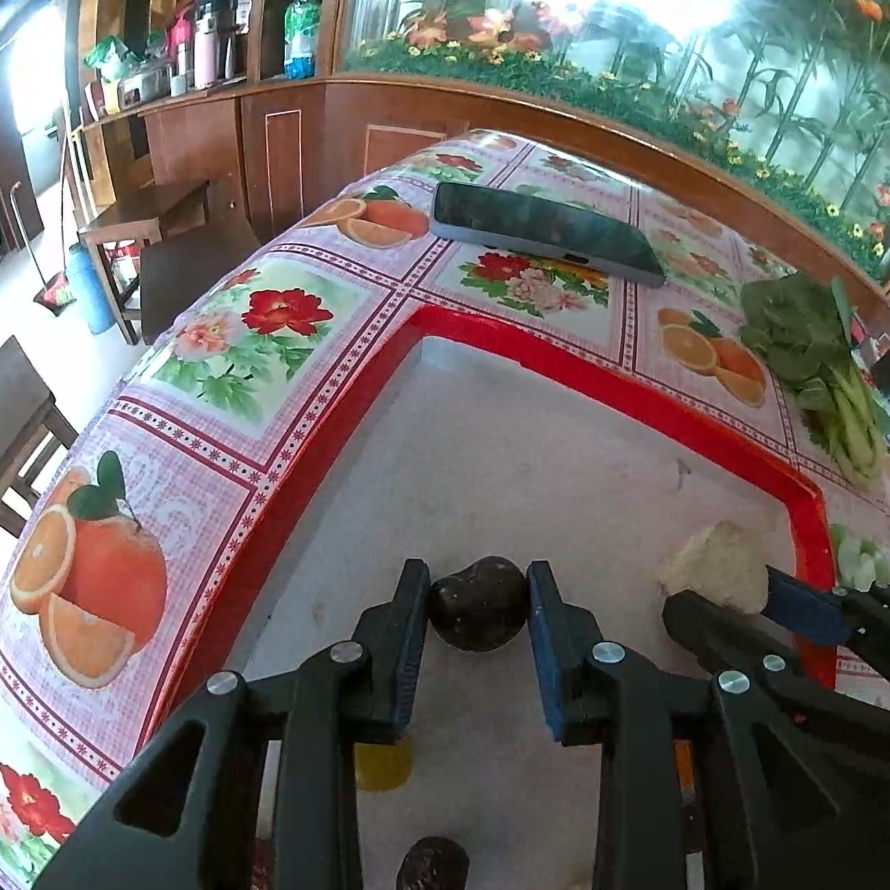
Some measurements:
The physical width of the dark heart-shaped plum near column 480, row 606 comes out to 2.8 centimeters.
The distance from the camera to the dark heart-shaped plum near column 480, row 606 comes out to 10.7 centimeters.
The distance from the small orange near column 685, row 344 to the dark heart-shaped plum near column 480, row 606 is 21.0 centimeters.
